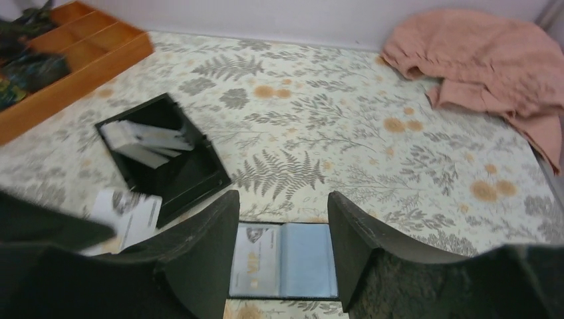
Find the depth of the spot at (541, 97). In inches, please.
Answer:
20.0
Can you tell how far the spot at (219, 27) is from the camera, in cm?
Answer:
70.6
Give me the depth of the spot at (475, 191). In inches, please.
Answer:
18.0
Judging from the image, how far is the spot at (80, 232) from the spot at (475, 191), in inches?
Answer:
20.6
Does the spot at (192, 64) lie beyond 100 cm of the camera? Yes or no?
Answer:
no
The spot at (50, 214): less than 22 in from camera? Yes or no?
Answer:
yes
